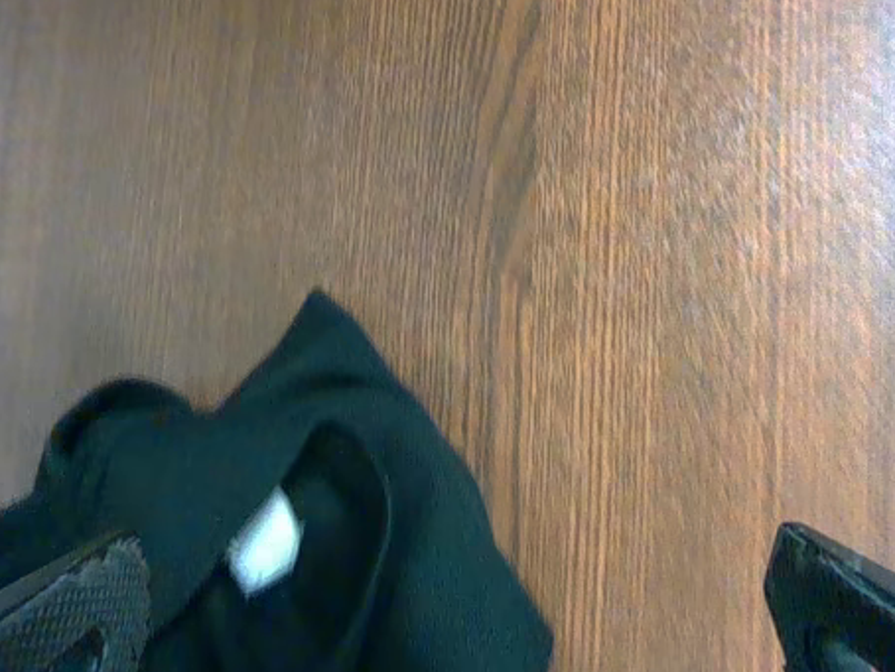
closest to end effector among the small white tag and the dark cloth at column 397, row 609	The dark cloth.
